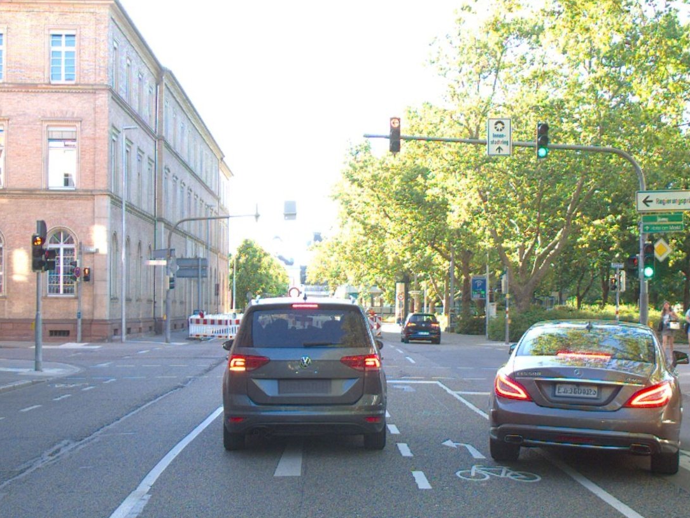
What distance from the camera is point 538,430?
9.35 metres

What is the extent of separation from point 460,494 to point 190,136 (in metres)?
61.2

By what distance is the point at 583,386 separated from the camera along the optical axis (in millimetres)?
9387

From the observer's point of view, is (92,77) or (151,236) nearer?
(92,77)

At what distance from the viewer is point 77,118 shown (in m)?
43.1

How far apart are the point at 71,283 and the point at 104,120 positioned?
24.2 ft

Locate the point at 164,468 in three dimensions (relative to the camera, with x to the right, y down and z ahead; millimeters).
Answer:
(-1750, 1939, 9903)

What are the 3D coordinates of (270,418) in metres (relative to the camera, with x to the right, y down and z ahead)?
(-0.76, 1.55, 10.45)

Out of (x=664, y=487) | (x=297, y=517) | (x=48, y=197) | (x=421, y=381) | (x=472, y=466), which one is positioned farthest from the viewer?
(x=48, y=197)

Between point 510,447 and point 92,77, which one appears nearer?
point 510,447

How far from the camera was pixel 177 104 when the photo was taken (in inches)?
2425

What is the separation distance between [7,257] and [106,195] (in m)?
4.76

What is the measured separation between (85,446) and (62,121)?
33.3 m

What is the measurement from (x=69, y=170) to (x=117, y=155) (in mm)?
2910

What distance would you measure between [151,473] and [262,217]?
124 ft

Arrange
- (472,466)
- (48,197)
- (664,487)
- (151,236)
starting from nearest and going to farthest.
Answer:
(664,487), (472,466), (48,197), (151,236)

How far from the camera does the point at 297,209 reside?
4669 cm

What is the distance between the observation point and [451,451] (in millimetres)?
11108

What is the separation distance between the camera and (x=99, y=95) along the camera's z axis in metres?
43.1

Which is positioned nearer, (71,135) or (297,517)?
(297,517)

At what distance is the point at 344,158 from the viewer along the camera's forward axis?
70410 mm

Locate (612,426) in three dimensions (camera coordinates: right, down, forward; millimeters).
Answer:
(2400, 1428, 9158)

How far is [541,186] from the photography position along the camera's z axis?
54.2 metres
